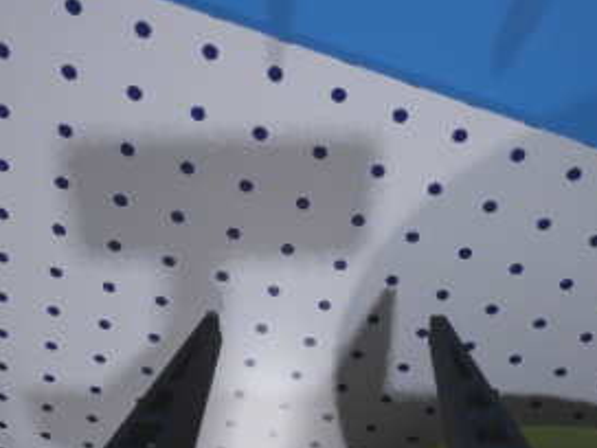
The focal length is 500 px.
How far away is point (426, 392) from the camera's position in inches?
5.87

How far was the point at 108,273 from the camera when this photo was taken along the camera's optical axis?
0.459 feet

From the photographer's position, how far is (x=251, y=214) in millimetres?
124

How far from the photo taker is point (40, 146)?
0.12m

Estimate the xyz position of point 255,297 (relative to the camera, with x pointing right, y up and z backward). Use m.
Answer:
(-0.011, -0.020, -0.138)

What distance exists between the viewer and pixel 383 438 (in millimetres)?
162

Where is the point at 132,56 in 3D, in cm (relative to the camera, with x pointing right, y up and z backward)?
(-3.5, 3.6, -10.7)

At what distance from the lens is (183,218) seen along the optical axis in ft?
0.42

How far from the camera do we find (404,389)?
0.15 metres

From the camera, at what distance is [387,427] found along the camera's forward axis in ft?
0.52

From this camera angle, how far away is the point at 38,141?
0.12m
